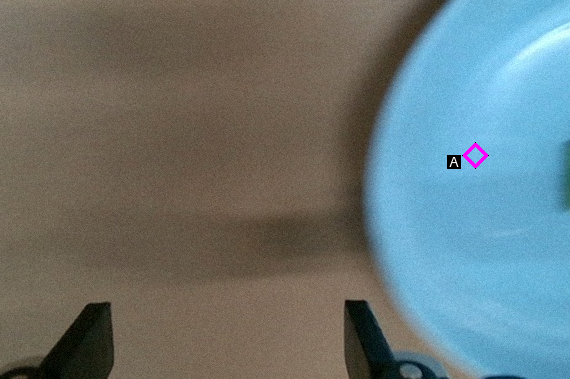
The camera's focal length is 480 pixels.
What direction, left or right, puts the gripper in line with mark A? right
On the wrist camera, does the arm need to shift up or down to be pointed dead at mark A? up
